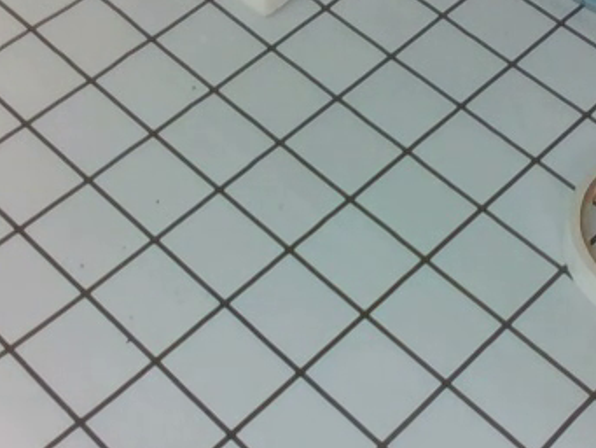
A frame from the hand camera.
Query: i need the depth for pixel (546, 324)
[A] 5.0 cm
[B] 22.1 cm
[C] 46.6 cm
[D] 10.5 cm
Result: [C]
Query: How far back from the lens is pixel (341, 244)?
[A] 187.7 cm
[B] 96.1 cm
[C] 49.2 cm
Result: [C]
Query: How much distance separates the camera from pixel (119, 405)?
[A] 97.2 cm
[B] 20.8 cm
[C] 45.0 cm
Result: [C]
